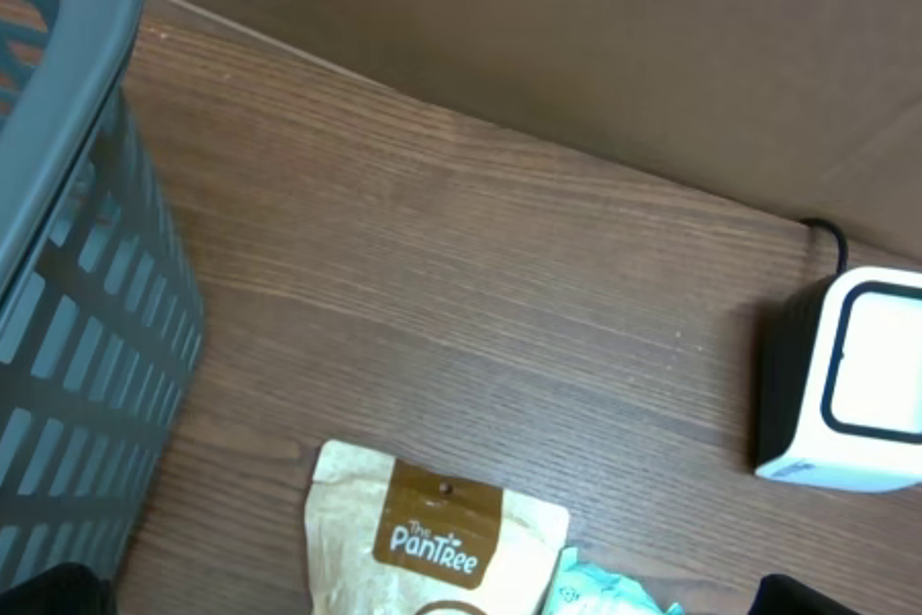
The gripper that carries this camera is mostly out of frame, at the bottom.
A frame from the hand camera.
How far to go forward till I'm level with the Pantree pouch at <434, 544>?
217 millimeters

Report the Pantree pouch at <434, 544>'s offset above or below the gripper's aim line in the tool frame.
down 177 millimeters

